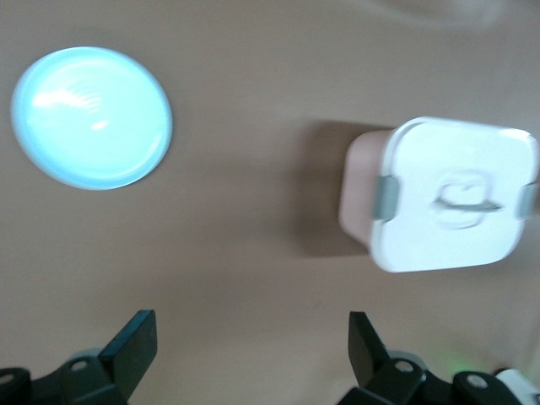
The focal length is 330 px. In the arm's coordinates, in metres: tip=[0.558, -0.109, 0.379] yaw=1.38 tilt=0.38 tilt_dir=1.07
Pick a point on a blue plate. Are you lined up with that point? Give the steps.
Blue plate: at (93, 118)
Going straight down, the gripper lands at: (178, 201)
Offset right in the picture ≈ -0.107 m
Offset up in the picture ≈ 0.127 m
Picture right, in the arm's axes = (cos(yaw), sin(yaw)) = (cos(1.38), sin(1.38)) = (0.190, 0.982)
Picture up, in the arm's axes = (-sin(yaw), cos(yaw)) = (-0.982, 0.190)
Move = offset right * picture right + offset up * picture up = -0.107 * (0.190, 0.982) + 0.127 * (-0.982, 0.190) = (-0.145, -0.081) m
Target = tip + move = (0.558, -0.109) + (-0.145, -0.081) = (0.413, -0.190) m
Length of the move = sqrt((-0.145)^2 + (-0.081)^2) = 0.166 m
Lined up (within 0.02 m)? 0.166 >= 0.02, so no
